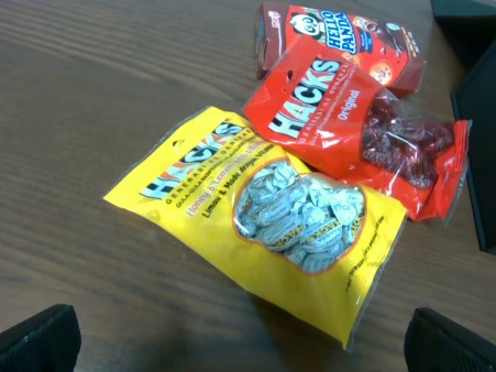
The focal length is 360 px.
Locate a yellow bag with one point. (Use not visible if it's out of view.)
Answer: (269, 215)
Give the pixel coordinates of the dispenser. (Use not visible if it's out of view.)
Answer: not visible
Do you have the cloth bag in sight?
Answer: nope
